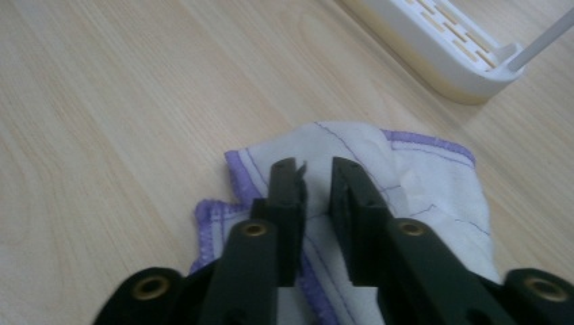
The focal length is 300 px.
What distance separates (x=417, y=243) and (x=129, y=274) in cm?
11.1

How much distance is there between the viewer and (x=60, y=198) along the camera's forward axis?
0.413ft

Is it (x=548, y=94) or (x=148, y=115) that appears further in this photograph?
(x=548, y=94)

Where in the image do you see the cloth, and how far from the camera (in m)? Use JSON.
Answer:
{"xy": [406, 183], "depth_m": 0.126}

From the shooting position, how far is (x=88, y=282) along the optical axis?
0.378ft

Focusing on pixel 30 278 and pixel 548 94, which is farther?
pixel 548 94

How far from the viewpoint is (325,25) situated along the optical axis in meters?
0.21

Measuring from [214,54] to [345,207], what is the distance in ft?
0.44

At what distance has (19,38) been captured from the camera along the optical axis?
0.15m

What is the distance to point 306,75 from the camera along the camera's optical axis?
0.18 meters

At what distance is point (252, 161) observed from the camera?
12.4 cm

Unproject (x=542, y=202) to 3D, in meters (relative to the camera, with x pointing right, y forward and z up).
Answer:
(0.156, 0.179, -0.025)

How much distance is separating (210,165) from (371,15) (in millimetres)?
158

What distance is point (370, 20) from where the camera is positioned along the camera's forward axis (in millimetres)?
212

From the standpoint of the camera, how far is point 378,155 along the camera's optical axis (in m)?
0.12

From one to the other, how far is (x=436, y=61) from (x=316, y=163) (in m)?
0.13

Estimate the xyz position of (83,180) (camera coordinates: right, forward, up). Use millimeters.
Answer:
(-91, 131, -8)

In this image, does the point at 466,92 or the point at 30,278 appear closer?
the point at 30,278
